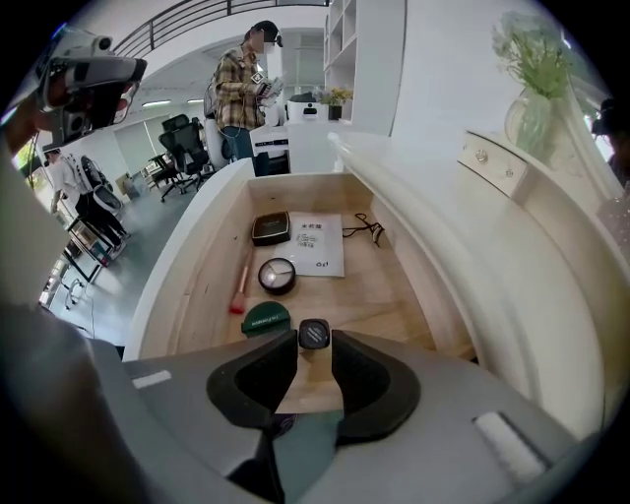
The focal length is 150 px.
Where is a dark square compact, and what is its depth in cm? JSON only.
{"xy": [270, 227], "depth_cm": 24.3}
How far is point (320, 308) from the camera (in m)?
0.177
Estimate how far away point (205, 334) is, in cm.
11.7
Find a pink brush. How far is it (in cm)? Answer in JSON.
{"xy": [240, 290], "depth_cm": 18.3}
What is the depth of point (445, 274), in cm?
6.6
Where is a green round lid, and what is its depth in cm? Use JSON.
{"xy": [265, 318], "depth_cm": 15.3}
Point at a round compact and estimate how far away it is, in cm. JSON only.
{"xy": [276, 276], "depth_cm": 18.6}
